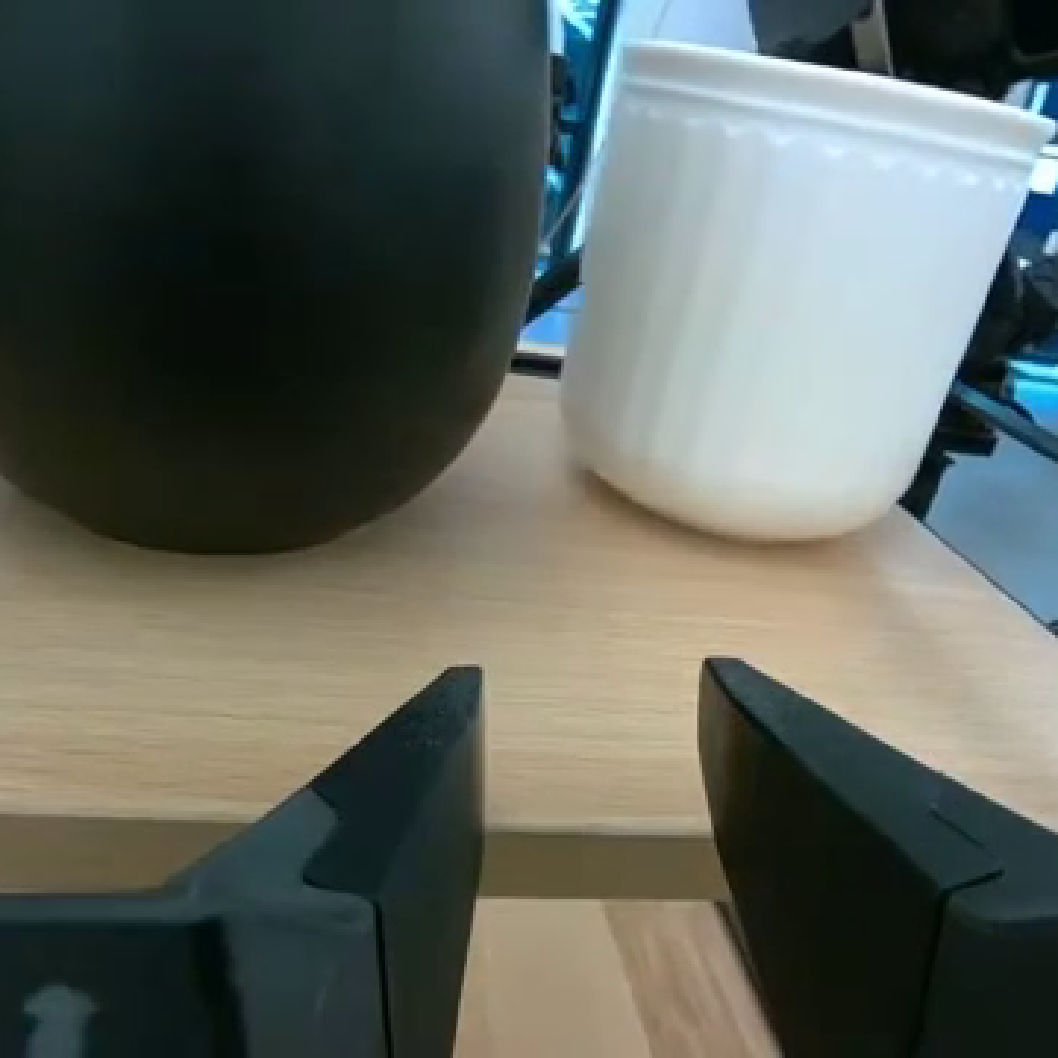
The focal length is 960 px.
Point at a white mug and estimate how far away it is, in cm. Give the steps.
Pixel: (800, 280)
Endpoints: (746, 536), (839, 69)
Size in pixels = √((839 - 746)² + (536 - 69)²) = 476 px
True size ≈ 8.2 cm
Depth = focal length × true size / size in pixels = 960 × 8.2 / 476 = 16.5 cm
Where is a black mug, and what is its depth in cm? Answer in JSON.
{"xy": [201, 239], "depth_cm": 12.4}
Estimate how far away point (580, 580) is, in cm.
18.6
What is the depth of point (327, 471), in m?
0.150
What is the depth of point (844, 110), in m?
0.146
